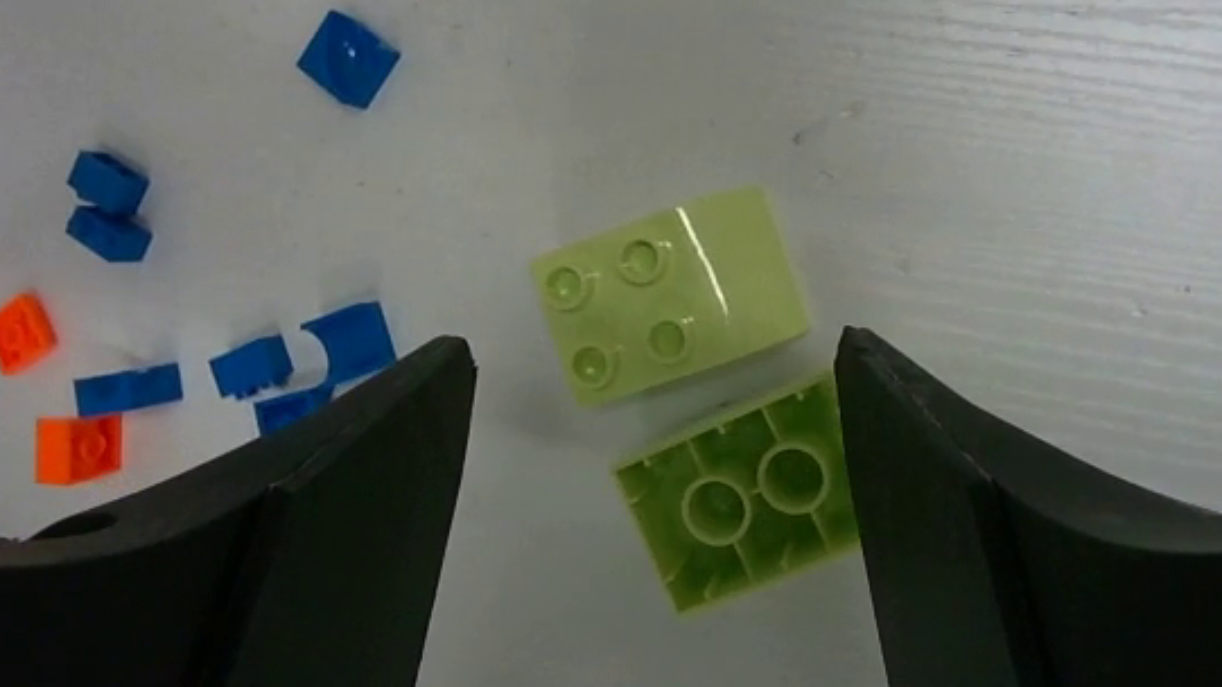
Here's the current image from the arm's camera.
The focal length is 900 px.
Not the pixel distance, the real one: how far is the lime green square lego seen at (x=683, y=292) from the blue brick seen at (x=256, y=367)?
Approximately 4.3 inches.
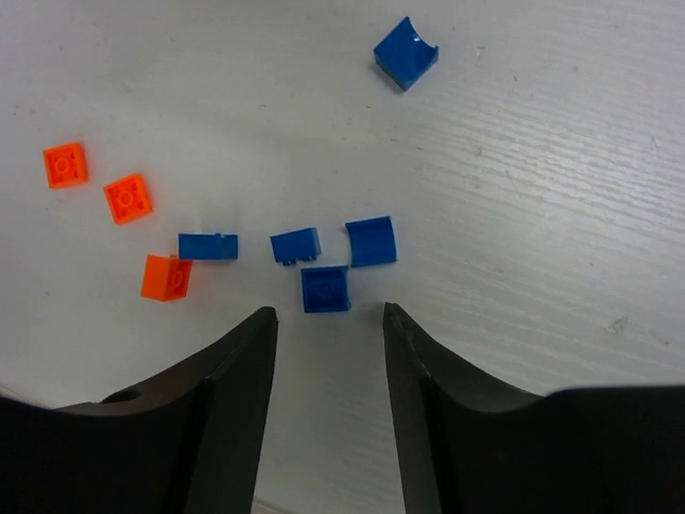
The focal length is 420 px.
Not the pixel distance, the real one: how far is the orange lego seen at (x=130, y=202) from the blue lego seen at (x=405, y=58)?
Approximately 4.6 inches.
